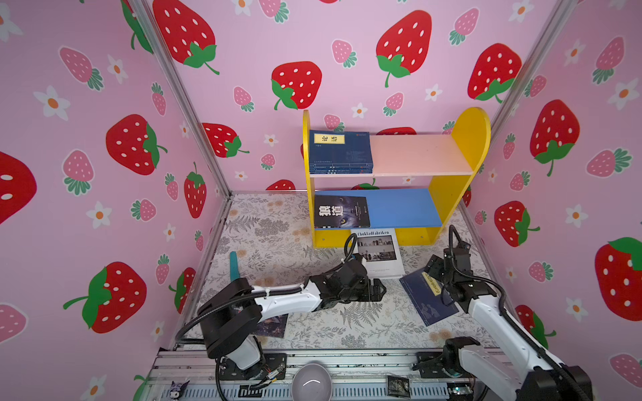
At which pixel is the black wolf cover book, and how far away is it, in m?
(331, 211), 0.953 m
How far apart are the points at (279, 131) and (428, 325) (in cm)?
92.7
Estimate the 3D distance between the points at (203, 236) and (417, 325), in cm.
92.7
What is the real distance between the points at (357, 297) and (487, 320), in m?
0.328
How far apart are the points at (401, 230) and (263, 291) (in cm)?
74.6
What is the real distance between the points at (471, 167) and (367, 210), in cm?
37.9
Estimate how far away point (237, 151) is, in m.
1.102
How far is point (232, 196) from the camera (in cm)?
126.0
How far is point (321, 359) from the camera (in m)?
0.789
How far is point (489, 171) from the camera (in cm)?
105.8
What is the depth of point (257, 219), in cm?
113.8
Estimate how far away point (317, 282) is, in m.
0.634
